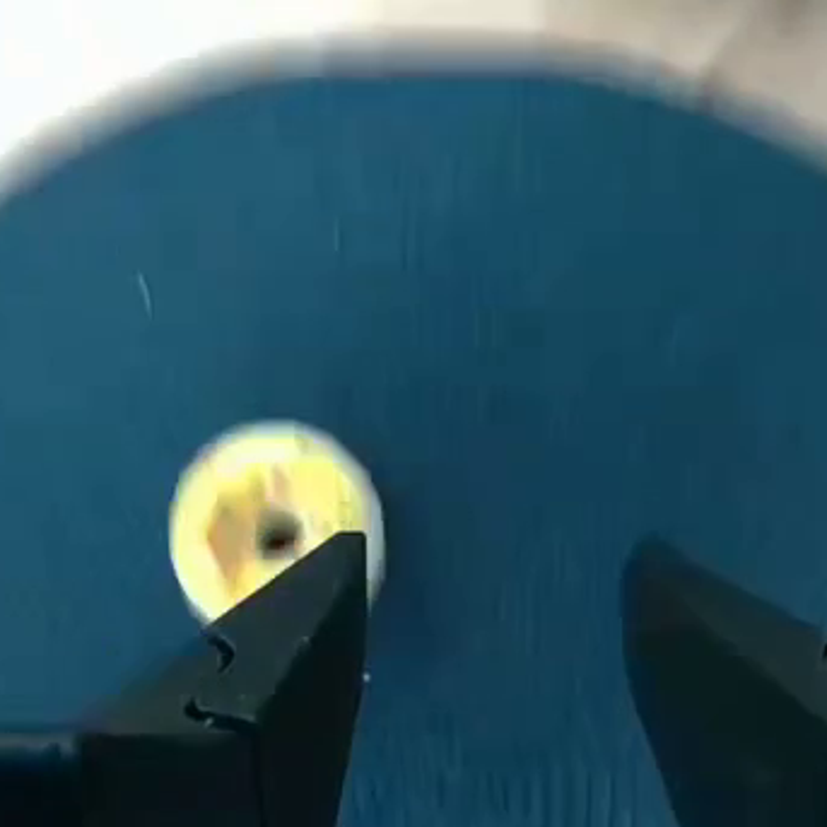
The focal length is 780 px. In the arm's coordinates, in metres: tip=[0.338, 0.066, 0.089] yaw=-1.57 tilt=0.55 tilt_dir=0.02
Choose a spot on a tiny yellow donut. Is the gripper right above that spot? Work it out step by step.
Tiny yellow donut: at (264, 512)
Spot straight below the gripper: (481, 585)
Error right in the picture ~ -0.052 m
Error up in the picture ~ 0.017 m
Picture right, in the arm's axes = (cos(yaw), sin(yaw)) = (cos(-1.57), sin(-1.57)) = (0.001, -1.000)
Picture up, in the arm's axes = (-sin(yaw), cos(yaw)) = (1.000, 0.001)
Move = error right * picture right + error up * picture up = -0.052 * (0.001, -1.000) + 0.017 * (1.000, 0.001) = (0.017, 0.052) m
Goal = tip + move = (0.338, 0.066) + (0.017, 0.052) = (0.355, 0.118) m
Length of the move = sqrt(0.017**2 + 0.052**2) = 0.055 m
Lined up (within 0.02 m)? 0.055 >= 0.02, so no
